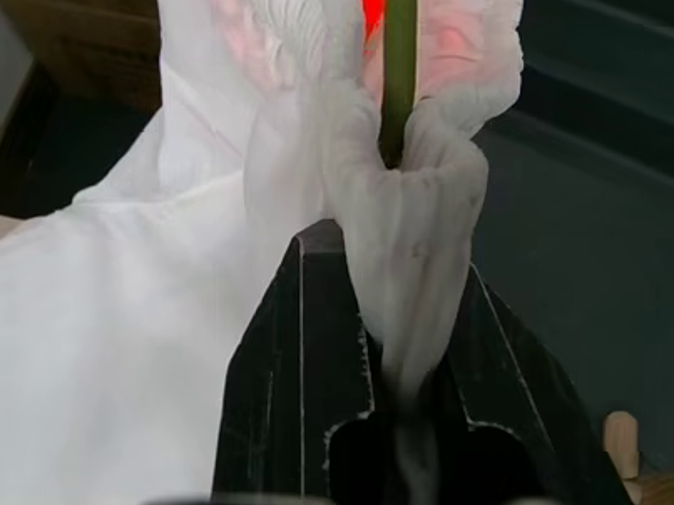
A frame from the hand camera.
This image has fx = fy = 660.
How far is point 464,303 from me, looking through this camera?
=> 0.068 m
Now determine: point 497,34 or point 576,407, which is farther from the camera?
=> Point 497,34
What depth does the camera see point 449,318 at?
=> 0.065 m
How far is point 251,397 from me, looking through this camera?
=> 0.061 m
